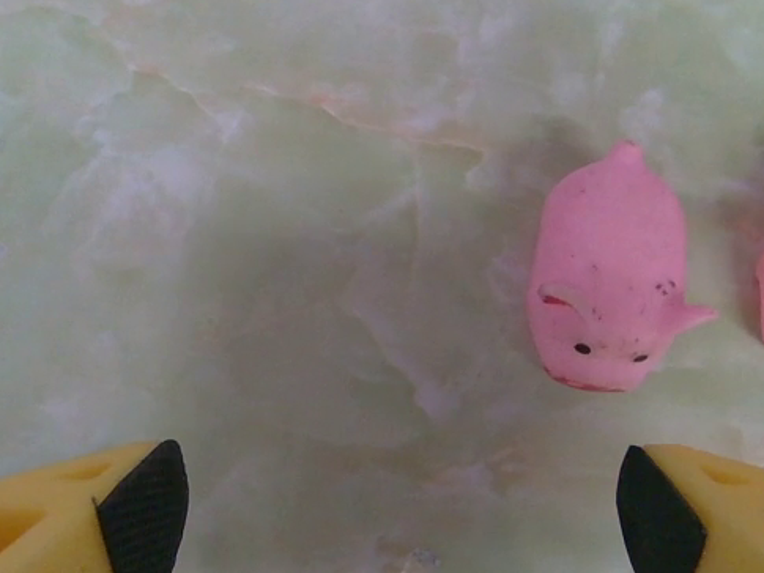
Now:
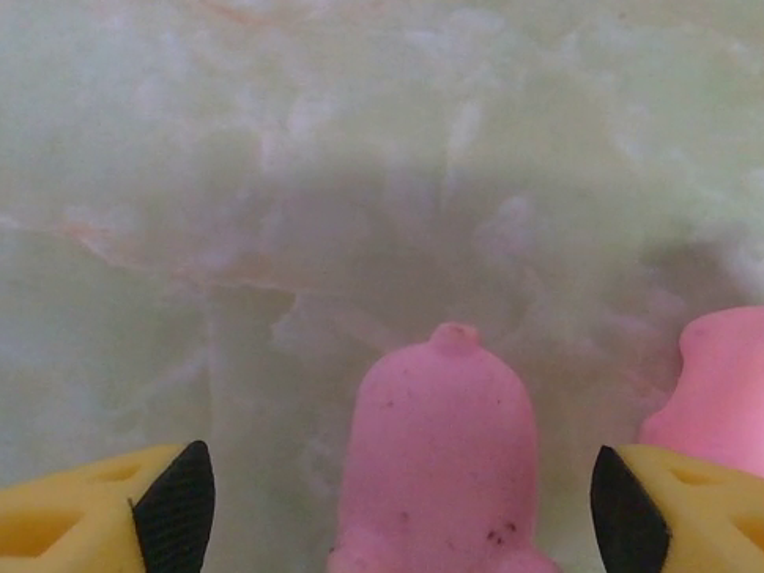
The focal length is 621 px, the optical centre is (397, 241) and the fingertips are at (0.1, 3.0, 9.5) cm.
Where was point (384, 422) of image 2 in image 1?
[577, 203]
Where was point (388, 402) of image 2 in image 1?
[580, 190]
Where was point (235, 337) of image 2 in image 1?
[437, 180]
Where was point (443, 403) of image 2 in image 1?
[622, 190]
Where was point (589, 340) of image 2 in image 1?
[712, 198]
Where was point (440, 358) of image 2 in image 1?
[617, 163]
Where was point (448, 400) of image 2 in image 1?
[625, 188]
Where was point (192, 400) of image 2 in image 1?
[403, 224]
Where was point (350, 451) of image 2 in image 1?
[543, 231]
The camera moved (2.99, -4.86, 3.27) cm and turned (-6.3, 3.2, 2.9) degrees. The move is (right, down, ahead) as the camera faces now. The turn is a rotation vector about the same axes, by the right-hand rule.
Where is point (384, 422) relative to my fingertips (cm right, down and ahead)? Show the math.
Match in image 1: (577, 203)
Lens distortion: small
Corrected for the turn = (577, 203) rotated by (6.3, -3.2, -2.9) degrees = (538, 127)
Disparity in y = 127 − 422 = -295 px
Pixels from centre = 127 − 241 = -114 px
Depth = (focal length × move down − pixels from centre × move ahead) ÷ disparity = (621 × (-4.86) − (-114) × 3.27) ÷ (-295) = (-3018.06 − (-372.78)) ÷ (-295) = -2645.28 ÷ (-295) = 9.0 cm
Right of the camera = (x − centre x) × depth ÷ focal length = (384 − 397) × 9.0 ÷ 621 = -0.2 cm
Down from the camera = (y − centre y) × depth ÷ focal length = (422 − 241) × 9.0 ÷ 621 = 2.6 cm
Offset = (right, down, depth) − fingertips = (-0.2, 2.6, 9.0) − (0.1, 3.0, 9.5) = (-0.3, -0.4, -0.5) cm
Between the fingers? yes
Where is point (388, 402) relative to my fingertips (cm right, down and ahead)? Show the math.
Match in image 1: (580, 190)
Lens distortion: small
Corrected for the turn = (580, 190) rotated by (6.3, -3.2, -2.9) degrees = (541, 113)
Disparity in y = 113 − 402 = -289 px
Pixels from centre = 113 − 241 = -128 px
Depth = (focal length × move down − pixels from centre × move ahead) ÷ disparity = (621 × (-4.86) − (-128) × 3.27) ÷ (-289) = (-3018.06 − (-418.56)) ÷ (-289) = -2599.5 ÷ (-289) = 9.0 cm
Right of the camera = (x − centre x) × depth ÷ focal length = (388 − 397) × 9.0 ÷ 621 = -0.1 cm
Down from the camera = (y − centre y) × depth ÷ focal length = (402 − 241) × 9.0 ÷ 621 = 2.3 cm
Offset = (right, down, depth) − fingertips = (-0.1, 2.3, 9.0) − (0.1, 3.0, 9.5) = (-0.2, -0.7, -0.5) cm
Between the fingers? yes
